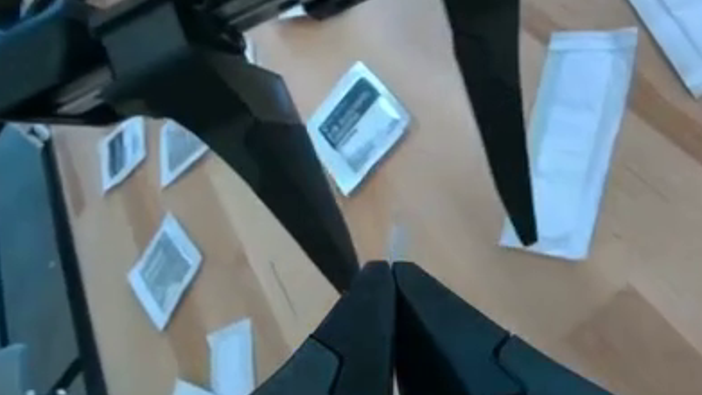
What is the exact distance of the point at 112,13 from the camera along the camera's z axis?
14.1 cm

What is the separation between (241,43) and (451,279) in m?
0.127

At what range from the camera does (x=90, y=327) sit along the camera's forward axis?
0.397 m

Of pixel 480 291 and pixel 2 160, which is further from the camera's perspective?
pixel 2 160

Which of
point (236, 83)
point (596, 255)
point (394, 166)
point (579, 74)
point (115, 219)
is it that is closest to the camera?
point (236, 83)

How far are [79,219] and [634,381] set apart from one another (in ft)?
1.322

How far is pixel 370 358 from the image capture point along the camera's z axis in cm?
6.9

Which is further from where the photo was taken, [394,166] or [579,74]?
[394,166]

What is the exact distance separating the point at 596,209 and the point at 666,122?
37mm

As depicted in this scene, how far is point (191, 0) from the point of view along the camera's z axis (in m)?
0.145

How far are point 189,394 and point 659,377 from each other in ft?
0.755

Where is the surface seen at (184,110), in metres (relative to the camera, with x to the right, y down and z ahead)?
(-0.041, -0.021, 0.142)

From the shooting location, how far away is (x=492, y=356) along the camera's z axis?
0.231 feet

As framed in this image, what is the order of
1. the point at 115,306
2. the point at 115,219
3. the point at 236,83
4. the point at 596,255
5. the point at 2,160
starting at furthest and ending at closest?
the point at 2,160
the point at 115,219
the point at 115,306
the point at 596,255
the point at 236,83

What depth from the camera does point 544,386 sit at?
0.207 feet

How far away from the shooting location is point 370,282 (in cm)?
9.6

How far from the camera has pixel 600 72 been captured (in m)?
0.221

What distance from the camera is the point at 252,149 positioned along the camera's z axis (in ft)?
0.485

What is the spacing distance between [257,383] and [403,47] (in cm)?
18.0

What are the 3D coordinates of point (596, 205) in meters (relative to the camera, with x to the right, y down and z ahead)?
(0.088, 0.003, 0.208)

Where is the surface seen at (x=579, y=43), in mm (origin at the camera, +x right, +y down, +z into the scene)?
(90, -61, 230)

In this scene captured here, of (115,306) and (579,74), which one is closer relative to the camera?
(579,74)

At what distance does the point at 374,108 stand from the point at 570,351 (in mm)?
145
